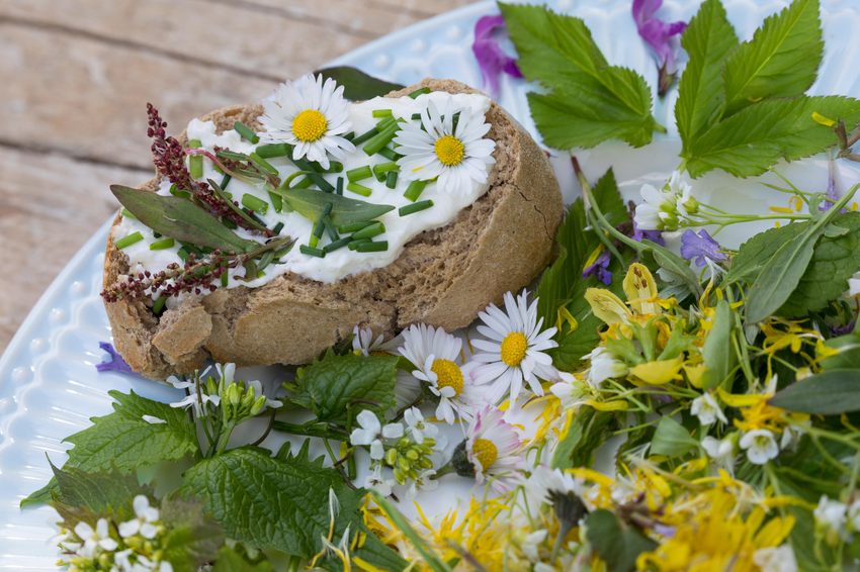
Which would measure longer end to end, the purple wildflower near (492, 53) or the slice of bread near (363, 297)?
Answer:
the slice of bread
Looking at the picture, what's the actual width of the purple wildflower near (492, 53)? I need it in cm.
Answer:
1.0 centimeters
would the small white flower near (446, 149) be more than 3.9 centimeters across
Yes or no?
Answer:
no
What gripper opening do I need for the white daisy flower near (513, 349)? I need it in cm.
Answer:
2.5 centimeters
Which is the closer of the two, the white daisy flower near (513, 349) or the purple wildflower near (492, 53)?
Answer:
the white daisy flower
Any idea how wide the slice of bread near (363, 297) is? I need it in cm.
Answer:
5.7 centimeters
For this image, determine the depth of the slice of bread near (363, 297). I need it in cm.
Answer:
20.2 centimeters
